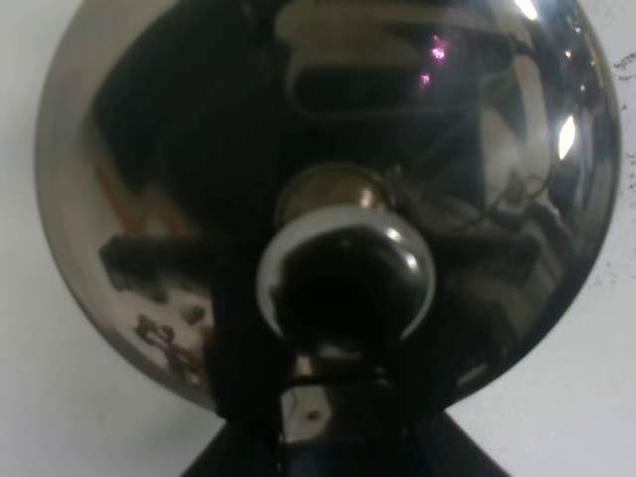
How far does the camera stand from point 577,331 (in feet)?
0.562

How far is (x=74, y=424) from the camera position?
0.651 feet

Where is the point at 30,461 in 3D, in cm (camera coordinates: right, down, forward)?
(-9.5, 7.5, 20.3)

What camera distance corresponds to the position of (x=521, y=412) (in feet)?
0.583

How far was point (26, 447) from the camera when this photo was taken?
0.202m

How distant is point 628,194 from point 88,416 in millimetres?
175

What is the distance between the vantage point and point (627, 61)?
0.159 m

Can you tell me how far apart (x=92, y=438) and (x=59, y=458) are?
0.014m

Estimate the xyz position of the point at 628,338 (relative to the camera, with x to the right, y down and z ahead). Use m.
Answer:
(0.087, 0.028, 0.170)

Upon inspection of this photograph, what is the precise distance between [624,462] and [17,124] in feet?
0.669

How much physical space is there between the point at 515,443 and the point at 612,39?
0.379 feet

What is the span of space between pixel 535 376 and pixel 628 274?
0.125 feet

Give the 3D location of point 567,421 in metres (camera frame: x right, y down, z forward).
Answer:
(0.073, 0.054, 0.176)

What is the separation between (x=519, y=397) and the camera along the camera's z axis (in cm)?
17.7

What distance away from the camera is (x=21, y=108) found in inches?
7.03

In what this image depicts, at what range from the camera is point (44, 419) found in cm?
20.0

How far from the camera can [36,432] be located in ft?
0.659
